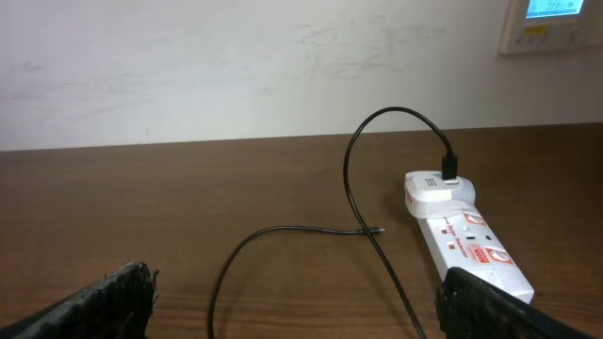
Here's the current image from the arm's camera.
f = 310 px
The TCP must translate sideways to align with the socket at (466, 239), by 16.6 centimeters to the right.
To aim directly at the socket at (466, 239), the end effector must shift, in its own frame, down.
